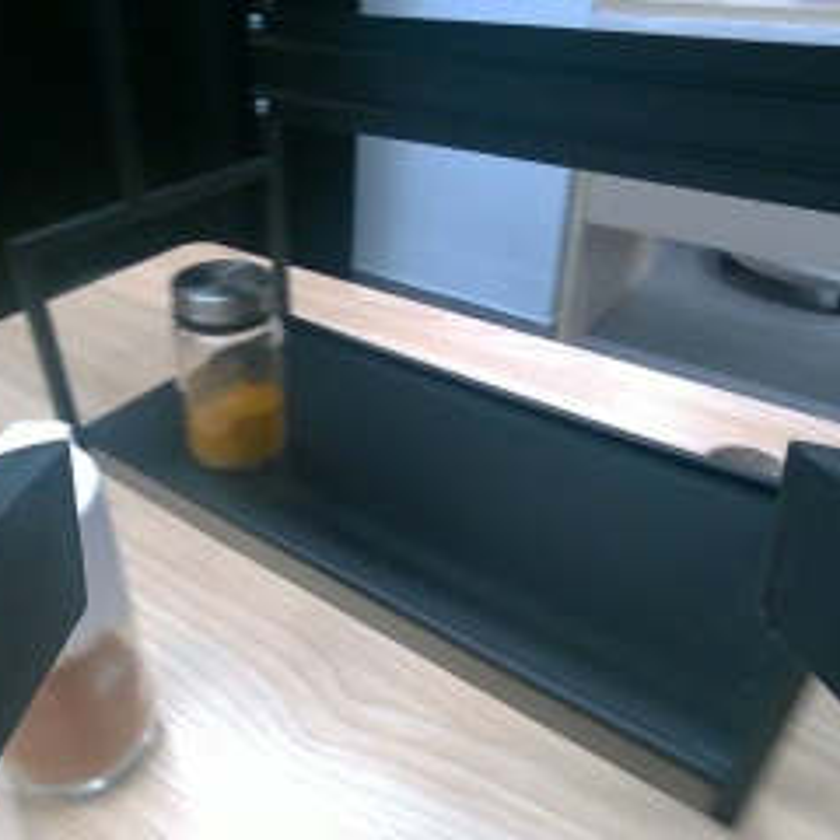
The span of the metal-lidded jar located at x=225, y=323 from edge to edge is 0.06 m.
Looking through the camera, the metal-lidded jar located at x=225, y=323 is about 0.39 m away.
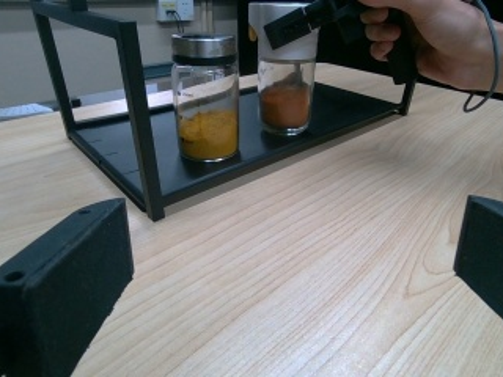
Looking through the camera, the metal-lidded jar located at x=206, y=87 is about 0.31 m away.
